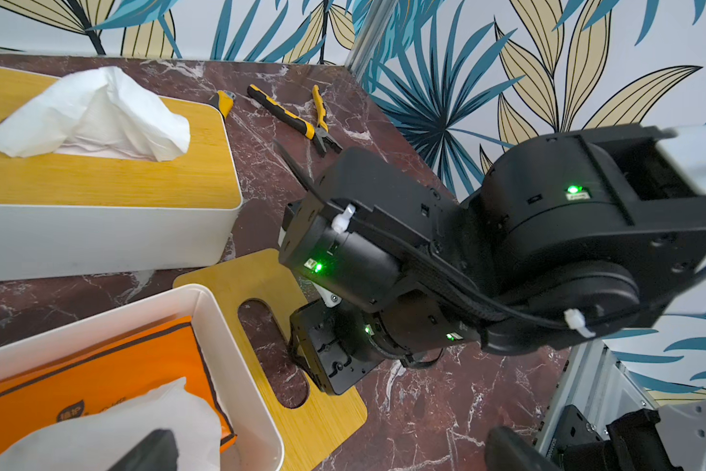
Is 2 inches of forward travel enough to carry the fingertips beyond the point where they line up with the tissue box at (52, 214)? Reply YES or NO.
NO
Looking at the picture, is the tissue box at (52, 214) to the right or to the left of the fingertips?
left
gripper close to the orange pack at (142, 363): should it move right or left to back off?
right
